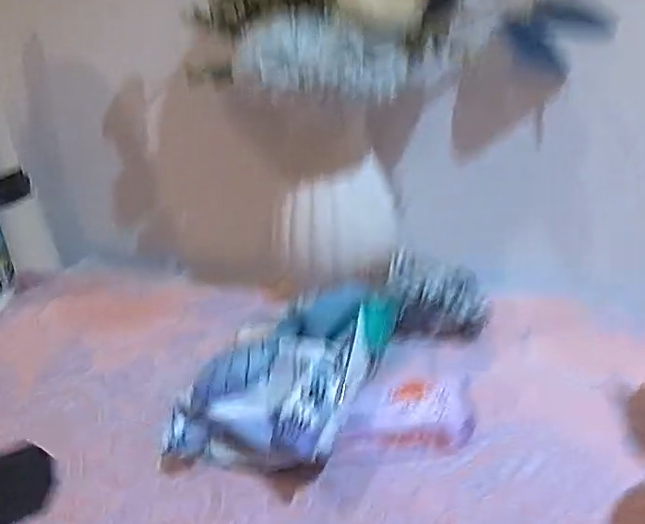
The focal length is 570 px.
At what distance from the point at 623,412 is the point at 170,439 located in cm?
25.4

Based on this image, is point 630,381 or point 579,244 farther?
point 579,244

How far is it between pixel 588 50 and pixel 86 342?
1.407 feet

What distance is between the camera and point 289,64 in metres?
0.34

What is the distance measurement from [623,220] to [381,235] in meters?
0.19

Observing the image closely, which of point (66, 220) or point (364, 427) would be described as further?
point (66, 220)

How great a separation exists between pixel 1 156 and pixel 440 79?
0.40m

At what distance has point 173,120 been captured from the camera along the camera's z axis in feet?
1.62

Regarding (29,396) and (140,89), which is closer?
(29,396)

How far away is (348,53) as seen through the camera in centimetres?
32.8

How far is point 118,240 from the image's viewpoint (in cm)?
56.9

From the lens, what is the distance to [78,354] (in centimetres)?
40.9

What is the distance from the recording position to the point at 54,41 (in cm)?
49.1

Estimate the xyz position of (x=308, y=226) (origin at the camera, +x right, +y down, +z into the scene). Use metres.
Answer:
(-0.010, -0.025, 0.396)

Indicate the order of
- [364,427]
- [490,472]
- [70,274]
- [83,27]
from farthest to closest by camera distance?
[70,274], [83,27], [364,427], [490,472]

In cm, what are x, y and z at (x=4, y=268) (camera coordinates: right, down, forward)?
(-35.6, -2.0, 57.6)

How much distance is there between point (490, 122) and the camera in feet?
1.35

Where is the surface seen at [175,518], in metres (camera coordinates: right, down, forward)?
(-0.077, 0.122, 0.258)

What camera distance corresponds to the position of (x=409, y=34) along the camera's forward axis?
1.100 ft

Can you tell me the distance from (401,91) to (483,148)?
76mm

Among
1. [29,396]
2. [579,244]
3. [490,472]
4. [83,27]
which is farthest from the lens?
[83,27]

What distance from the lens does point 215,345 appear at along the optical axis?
1.308 ft

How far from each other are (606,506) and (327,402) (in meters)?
0.14
